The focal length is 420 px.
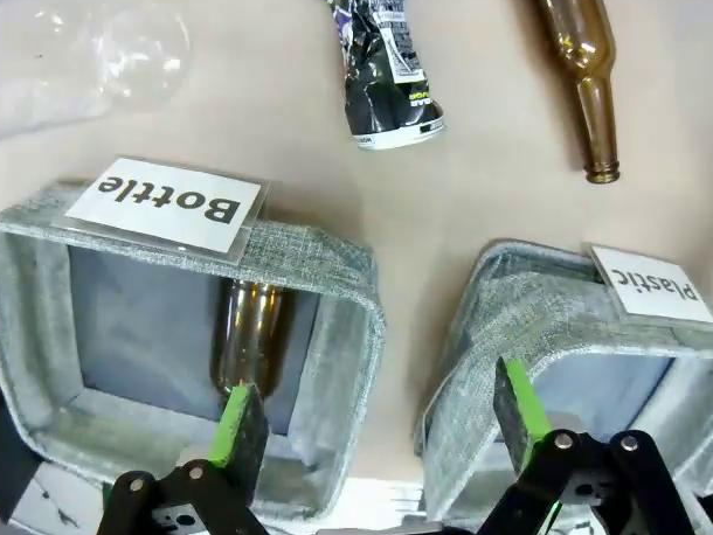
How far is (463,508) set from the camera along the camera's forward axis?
0.326 metres

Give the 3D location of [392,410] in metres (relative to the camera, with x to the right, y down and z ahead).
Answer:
(0.031, 0.125, 0.358)

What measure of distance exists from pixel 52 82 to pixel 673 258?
1.767 feet

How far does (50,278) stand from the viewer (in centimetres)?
29.1

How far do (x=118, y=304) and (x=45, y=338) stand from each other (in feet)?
0.298

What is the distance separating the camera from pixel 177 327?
0.317 m

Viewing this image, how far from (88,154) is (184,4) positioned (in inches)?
5.10

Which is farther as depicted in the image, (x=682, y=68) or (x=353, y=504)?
(x=353, y=504)

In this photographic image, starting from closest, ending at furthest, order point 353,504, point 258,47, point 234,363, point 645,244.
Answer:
point 258,47
point 234,363
point 645,244
point 353,504

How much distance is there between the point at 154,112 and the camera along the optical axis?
0.257 m

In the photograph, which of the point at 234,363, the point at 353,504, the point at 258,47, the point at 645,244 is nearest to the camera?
the point at 258,47

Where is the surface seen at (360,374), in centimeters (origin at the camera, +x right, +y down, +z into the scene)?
(0.3, 6.8, 26.3)

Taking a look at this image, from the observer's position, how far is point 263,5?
0.233 m

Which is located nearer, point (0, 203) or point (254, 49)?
point (254, 49)

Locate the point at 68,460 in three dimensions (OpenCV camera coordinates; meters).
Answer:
(-0.253, 0.169, 0.284)

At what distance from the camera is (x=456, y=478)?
0.256 meters

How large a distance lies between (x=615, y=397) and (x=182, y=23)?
496mm

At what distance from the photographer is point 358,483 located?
0.396 metres

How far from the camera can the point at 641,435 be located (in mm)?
87

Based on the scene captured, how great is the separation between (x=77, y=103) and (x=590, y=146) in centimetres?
36.1

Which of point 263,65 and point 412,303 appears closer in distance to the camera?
point 263,65

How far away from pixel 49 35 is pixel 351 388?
350 millimetres

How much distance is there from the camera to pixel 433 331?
327 millimetres
